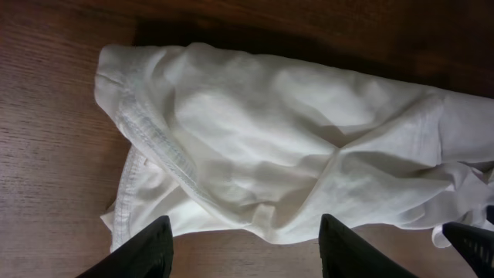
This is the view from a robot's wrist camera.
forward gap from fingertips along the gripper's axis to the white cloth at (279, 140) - 6.2 cm
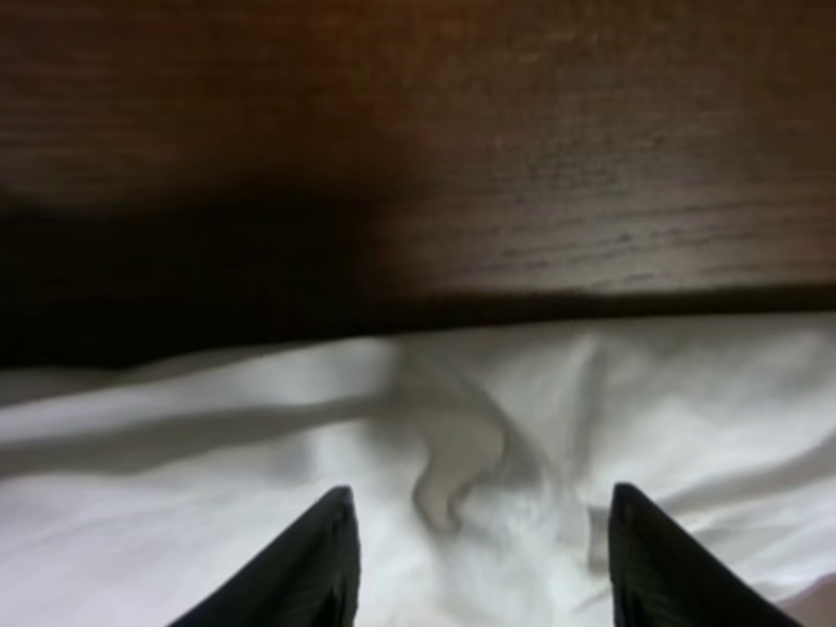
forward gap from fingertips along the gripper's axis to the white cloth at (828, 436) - 6.0 cm
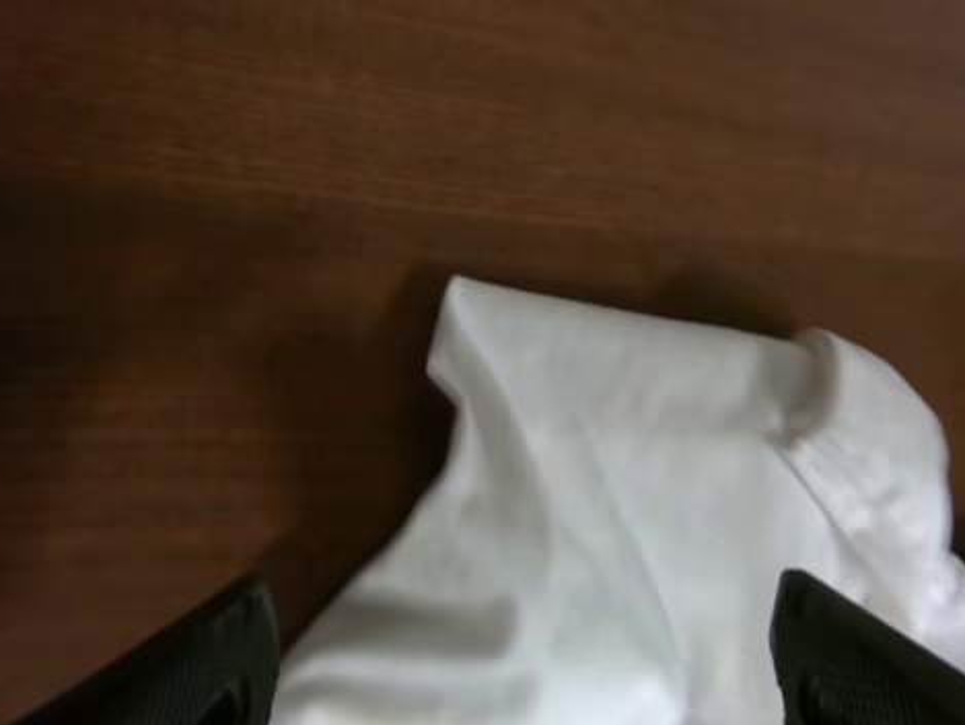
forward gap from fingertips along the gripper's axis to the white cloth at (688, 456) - 7.1 cm
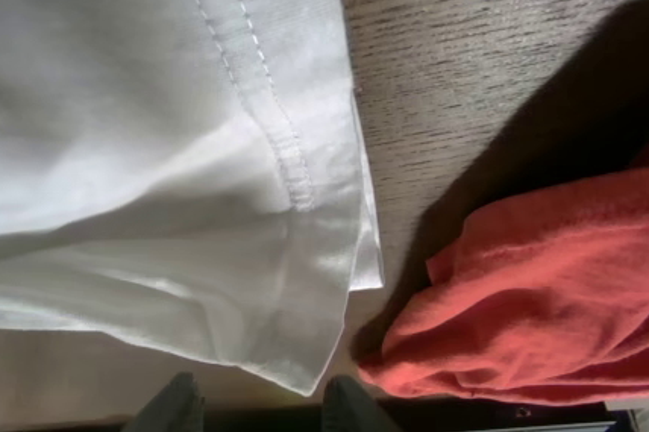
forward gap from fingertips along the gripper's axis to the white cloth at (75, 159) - 4.4 cm
